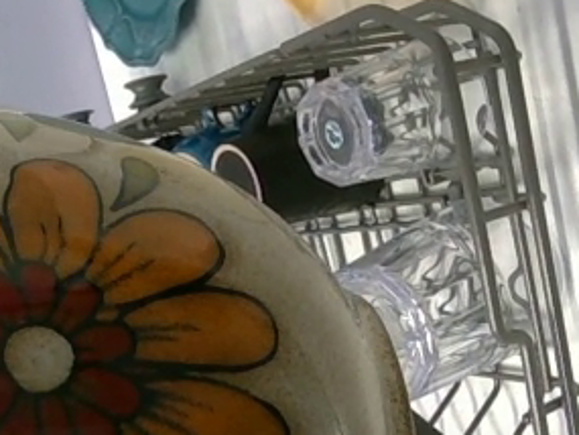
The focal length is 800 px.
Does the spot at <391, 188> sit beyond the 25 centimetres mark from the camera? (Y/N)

Y

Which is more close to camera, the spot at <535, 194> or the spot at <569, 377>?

the spot at <569, 377>

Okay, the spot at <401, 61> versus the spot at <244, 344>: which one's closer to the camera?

the spot at <244, 344>

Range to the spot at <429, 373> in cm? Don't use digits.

thirty-four centimetres

